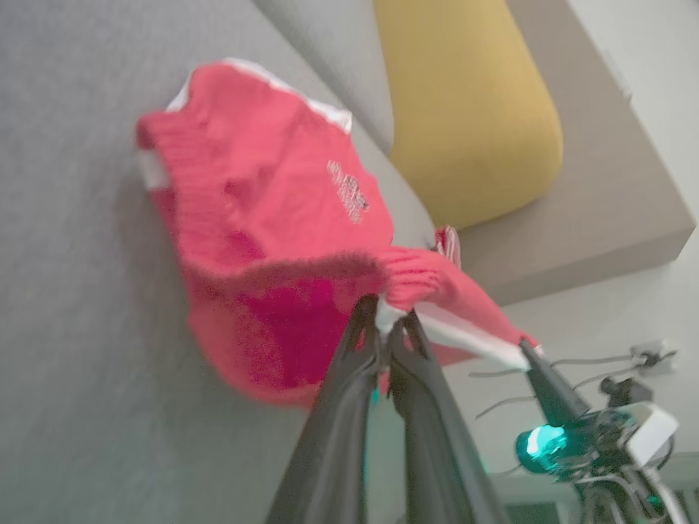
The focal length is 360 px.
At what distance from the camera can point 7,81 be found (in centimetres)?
15.4

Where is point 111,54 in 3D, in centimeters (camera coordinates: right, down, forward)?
(-13.1, -11.5, 20.7)

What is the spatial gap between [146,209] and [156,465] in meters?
0.123

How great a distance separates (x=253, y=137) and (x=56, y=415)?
191 millimetres

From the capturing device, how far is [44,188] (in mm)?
154

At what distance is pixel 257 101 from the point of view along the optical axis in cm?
26.5

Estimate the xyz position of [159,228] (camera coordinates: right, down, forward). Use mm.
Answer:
(-99, -18, 195)

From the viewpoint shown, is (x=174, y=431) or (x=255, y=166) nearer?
(x=174, y=431)

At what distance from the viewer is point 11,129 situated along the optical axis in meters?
0.150

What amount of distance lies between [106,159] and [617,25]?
1.593 metres

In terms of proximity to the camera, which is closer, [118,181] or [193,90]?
[118,181]

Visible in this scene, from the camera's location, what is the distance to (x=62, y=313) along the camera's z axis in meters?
0.146

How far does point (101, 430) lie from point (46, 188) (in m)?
0.102

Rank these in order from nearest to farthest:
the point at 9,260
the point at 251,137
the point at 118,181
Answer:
1. the point at 9,260
2. the point at 118,181
3. the point at 251,137

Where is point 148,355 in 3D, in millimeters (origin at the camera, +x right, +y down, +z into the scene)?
(-93, 43, 169)

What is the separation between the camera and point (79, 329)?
0.149 m

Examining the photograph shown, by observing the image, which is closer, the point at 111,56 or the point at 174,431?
the point at 174,431

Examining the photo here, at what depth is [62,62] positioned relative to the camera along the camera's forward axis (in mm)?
179

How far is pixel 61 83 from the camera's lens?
0.175m

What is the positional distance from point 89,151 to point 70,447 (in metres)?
0.129

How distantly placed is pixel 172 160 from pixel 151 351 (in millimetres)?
94

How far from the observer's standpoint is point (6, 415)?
122 mm

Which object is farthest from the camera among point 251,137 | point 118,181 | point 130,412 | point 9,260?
point 251,137
